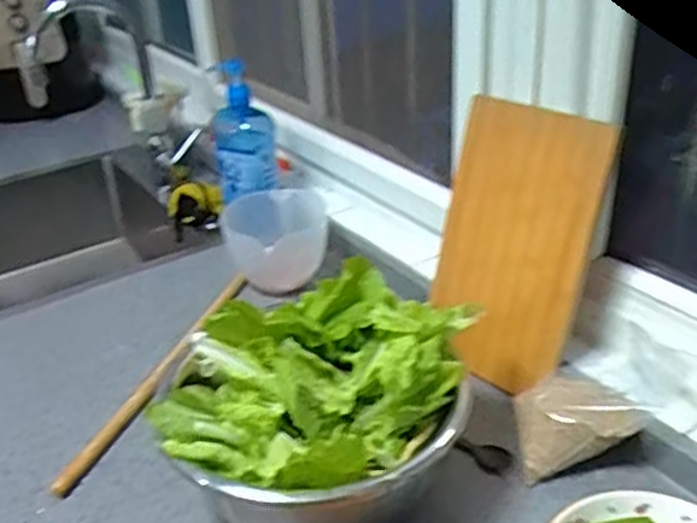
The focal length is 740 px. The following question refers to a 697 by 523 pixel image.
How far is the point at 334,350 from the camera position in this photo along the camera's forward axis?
0.632 metres

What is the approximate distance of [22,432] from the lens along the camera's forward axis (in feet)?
2.520

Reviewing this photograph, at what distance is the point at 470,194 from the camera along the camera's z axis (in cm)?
79.7

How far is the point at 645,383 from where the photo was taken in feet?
2.287

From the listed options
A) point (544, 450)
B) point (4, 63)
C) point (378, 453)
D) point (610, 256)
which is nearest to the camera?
point (378, 453)

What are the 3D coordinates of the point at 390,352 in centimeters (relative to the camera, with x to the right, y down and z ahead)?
(3.4, 7.5, 61.2)

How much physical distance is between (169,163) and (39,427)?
0.623 metres

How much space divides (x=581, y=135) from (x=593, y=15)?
109 millimetres

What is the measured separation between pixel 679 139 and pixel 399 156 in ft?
1.577

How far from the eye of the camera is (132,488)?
706mm

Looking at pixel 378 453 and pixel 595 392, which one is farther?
pixel 595 392

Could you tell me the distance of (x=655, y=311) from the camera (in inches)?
28.51

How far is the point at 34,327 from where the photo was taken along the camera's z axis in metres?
0.924

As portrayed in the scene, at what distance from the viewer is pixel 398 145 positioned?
1.138 m

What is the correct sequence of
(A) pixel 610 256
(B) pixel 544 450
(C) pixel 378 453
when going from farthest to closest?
(A) pixel 610 256 > (B) pixel 544 450 > (C) pixel 378 453

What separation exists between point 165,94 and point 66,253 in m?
0.417

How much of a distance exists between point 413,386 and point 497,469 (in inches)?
6.17

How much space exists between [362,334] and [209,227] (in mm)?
597

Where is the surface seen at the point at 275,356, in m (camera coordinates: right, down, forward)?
(-0.061, 0.079, 0.617)

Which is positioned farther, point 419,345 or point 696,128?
point 696,128

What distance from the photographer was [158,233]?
1.584 meters

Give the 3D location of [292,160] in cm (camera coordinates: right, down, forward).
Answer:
(-9.1, -16.3, 120.2)

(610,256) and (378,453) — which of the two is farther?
(610,256)
